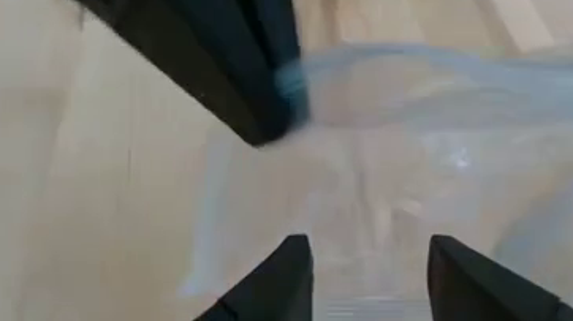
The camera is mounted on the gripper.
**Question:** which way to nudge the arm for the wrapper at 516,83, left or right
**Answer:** right

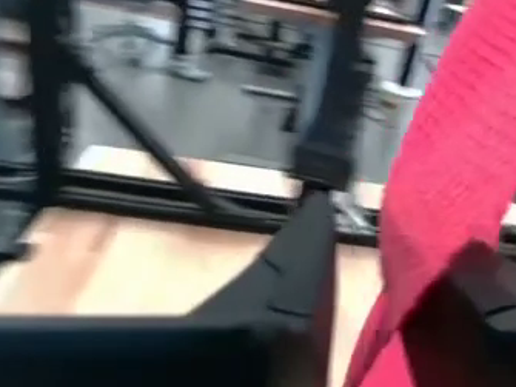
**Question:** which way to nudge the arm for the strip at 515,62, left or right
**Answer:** right

